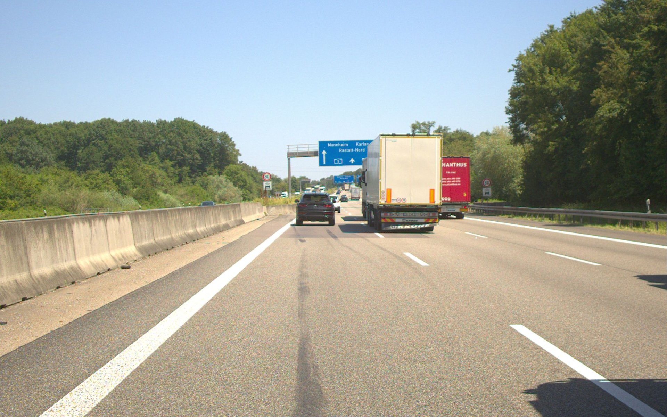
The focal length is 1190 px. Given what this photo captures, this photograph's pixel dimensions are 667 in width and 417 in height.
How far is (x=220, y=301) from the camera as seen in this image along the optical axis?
17.1 meters

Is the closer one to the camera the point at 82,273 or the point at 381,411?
the point at 381,411

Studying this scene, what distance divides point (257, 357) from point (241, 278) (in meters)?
10.2

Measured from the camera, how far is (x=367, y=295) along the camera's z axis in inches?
711

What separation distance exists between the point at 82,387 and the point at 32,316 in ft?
20.4

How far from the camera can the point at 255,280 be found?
21.1 meters

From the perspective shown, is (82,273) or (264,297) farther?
(82,273)

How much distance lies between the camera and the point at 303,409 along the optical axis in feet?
27.9

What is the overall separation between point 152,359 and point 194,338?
161 cm

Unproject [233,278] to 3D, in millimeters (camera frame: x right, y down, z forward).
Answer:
(-1747, 1320, 21205)

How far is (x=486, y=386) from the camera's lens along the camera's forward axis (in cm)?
950

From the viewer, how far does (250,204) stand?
66846mm

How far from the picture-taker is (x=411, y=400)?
894cm

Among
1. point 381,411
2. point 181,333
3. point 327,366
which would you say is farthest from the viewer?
point 181,333

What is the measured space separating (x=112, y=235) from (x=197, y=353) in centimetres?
1413

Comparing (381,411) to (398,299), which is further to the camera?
(398,299)

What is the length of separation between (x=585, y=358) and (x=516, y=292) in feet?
24.5

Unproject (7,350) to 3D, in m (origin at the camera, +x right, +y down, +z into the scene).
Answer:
(-3.19, 1.43, 11.73)

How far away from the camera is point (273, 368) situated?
10.6 meters

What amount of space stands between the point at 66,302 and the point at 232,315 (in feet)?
10.8

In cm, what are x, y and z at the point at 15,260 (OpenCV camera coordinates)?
(-456, 80, 1717)

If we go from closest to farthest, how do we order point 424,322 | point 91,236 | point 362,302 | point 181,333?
point 181,333, point 424,322, point 362,302, point 91,236

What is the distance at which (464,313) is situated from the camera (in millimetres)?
15365
